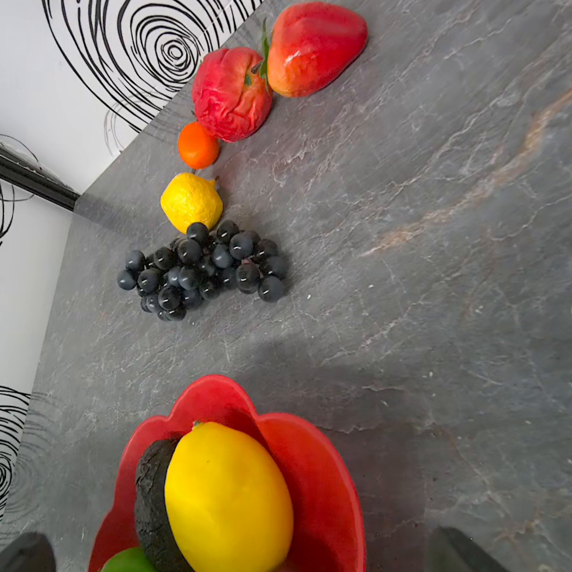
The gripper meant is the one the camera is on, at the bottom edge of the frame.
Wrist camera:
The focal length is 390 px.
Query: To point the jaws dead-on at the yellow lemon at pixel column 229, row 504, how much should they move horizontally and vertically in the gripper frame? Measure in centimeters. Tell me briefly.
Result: Go 0.6 cm to the left and 7.9 cm down.
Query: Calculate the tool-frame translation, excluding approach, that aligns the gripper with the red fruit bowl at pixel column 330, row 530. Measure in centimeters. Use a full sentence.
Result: The gripper should go 4.7 cm to the right and 9.4 cm down.
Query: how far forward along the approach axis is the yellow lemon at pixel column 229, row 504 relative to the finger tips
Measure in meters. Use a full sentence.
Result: The approach-axis offset between the TCP and the yellow lemon at pixel column 229, row 504 is 0.080 m.
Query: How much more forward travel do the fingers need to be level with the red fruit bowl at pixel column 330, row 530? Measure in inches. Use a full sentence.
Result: Projected onto the approach axis, the distance from the fingertips to the red fruit bowl at pixel column 330, row 530 comes to 3.1 in.
